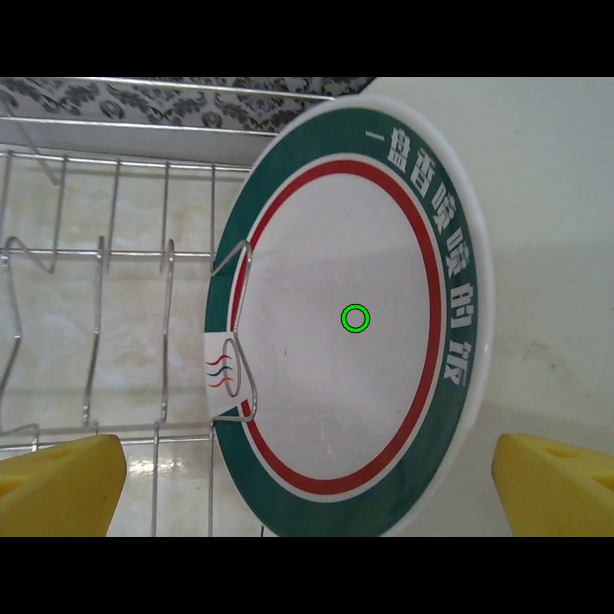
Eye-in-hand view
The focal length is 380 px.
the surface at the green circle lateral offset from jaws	0.02 metres right.
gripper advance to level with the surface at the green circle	0.06 metres.
